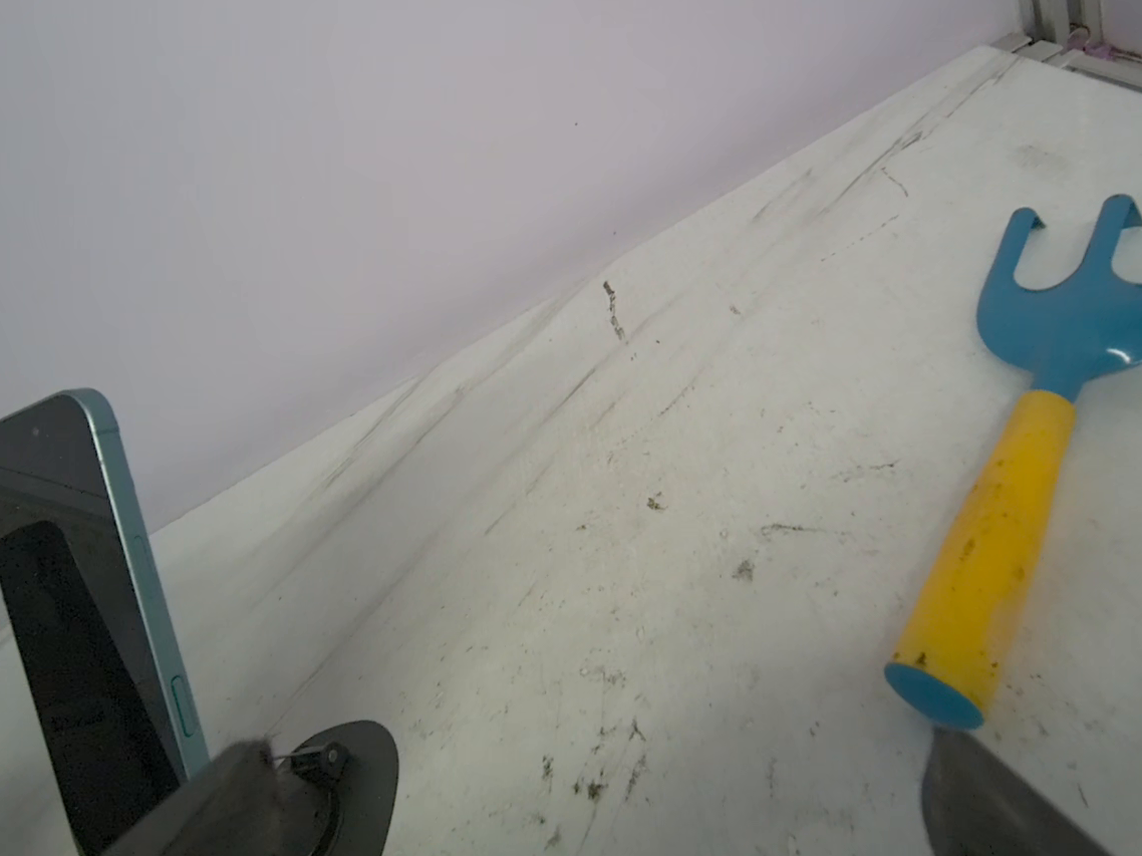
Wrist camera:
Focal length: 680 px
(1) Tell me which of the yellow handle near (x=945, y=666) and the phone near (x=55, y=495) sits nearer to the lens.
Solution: The yellow handle.
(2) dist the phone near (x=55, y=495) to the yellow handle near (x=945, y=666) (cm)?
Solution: I'd say 26 cm.
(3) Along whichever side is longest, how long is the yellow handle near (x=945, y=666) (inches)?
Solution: It's 4 in long.
